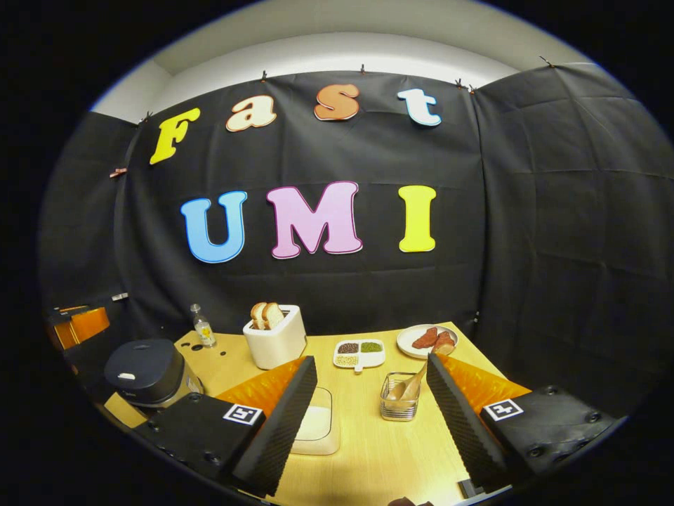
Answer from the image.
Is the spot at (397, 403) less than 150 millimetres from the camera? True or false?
False.

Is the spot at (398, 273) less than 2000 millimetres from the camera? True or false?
True.

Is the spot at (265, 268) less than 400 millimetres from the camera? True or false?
False.

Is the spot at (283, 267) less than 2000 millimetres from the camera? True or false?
True.

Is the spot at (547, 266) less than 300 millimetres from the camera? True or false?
False.

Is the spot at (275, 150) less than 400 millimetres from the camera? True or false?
False.

